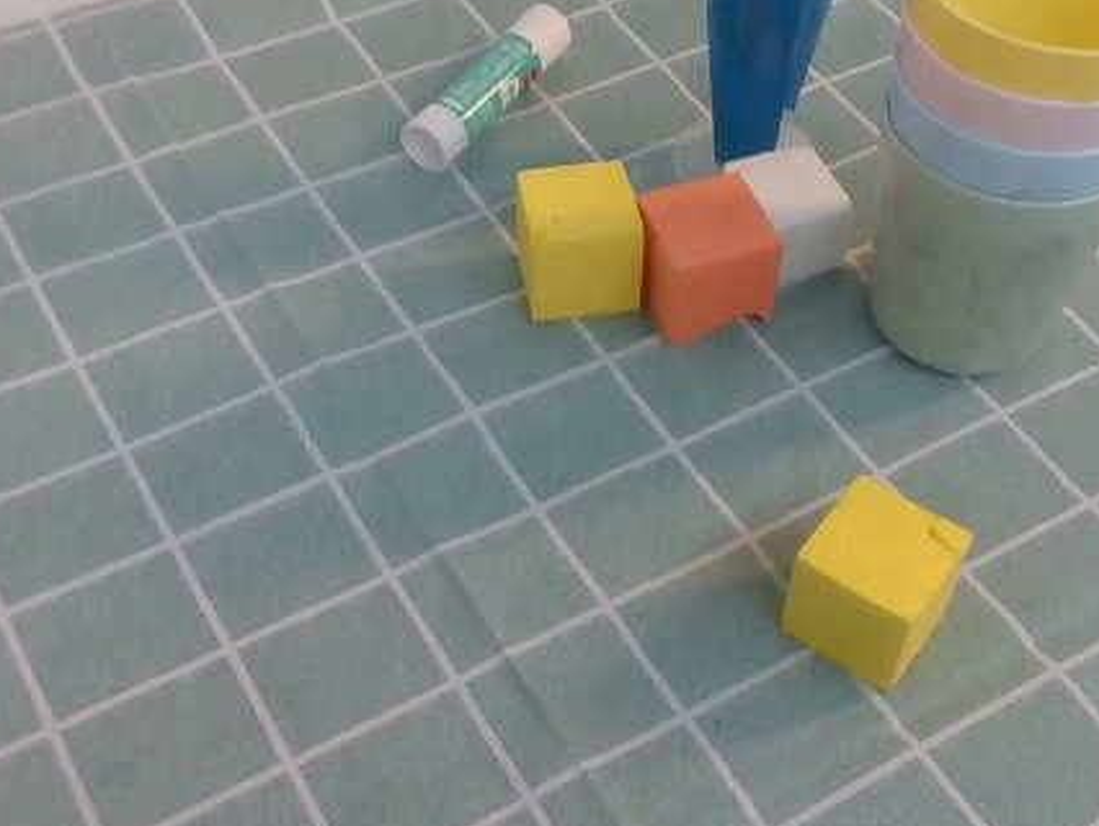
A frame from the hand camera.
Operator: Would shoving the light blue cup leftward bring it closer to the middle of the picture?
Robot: yes
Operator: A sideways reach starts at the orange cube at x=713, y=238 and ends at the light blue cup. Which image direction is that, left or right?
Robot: right
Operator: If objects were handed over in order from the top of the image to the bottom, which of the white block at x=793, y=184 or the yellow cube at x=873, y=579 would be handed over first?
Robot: the white block
